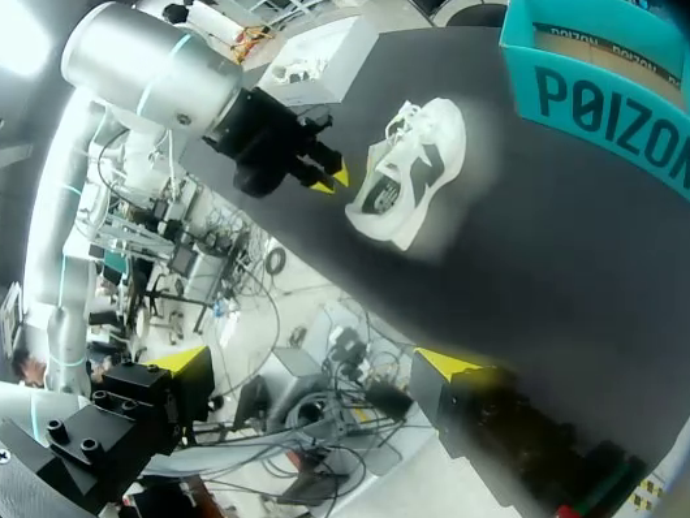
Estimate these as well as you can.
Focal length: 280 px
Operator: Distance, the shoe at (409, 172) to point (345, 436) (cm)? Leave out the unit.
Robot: 99.9
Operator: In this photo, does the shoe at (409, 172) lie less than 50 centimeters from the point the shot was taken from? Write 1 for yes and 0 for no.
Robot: 1
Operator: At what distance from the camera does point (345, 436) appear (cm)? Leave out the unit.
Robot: 93.0
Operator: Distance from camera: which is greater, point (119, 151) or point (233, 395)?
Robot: point (233, 395)
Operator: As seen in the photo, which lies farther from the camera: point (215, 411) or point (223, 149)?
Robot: point (215, 411)
